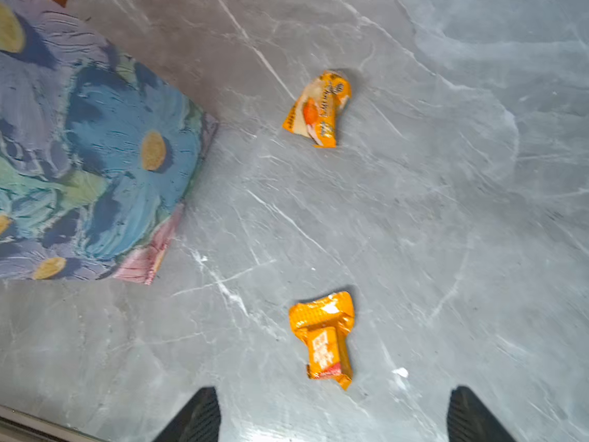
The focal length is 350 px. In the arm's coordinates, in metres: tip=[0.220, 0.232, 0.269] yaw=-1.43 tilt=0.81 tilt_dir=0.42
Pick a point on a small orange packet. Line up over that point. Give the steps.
Small orange packet: pixel (321, 320)
Where the gripper would land: (411, 351)
Gap right in the picture ≈ -0.086 m
Gap up in the picture ≈ 0.026 m
Picture right, in the arm's axes = (cos(yaw), sin(yaw)) = (cos(-1.43), sin(-1.43)) = (0.140, -0.990)
Picture up, in the arm's axes = (-sin(yaw), cos(yaw)) = (0.990, 0.140)
Move = gap right × picture right + gap up × picture up = -0.086 × (0.140, -0.990) + 0.026 × (0.990, 0.140) = (0.014, 0.089) m
Goal = tip + move = (0.220, 0.232) + (0.014, 0.089) = (0.234, 0.321) m
Length of the move = √(0.014² + 0.089²) = 0.090 m
Lined up to begin with (within 0.02 m)? 0.090 ≥ 0.02, so no
